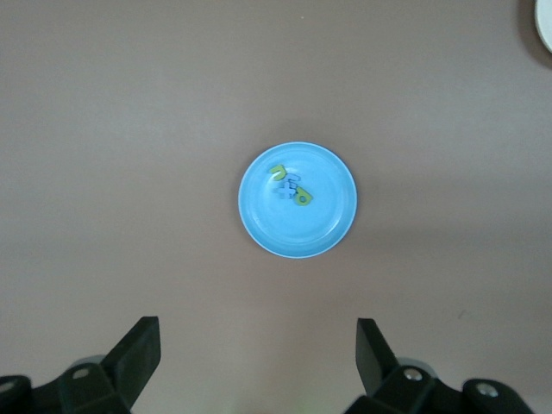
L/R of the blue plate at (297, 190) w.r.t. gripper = Right.
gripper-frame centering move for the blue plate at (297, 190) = Right 43 millimetres; up 61 millimetres.
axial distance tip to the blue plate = 420 millimetres.
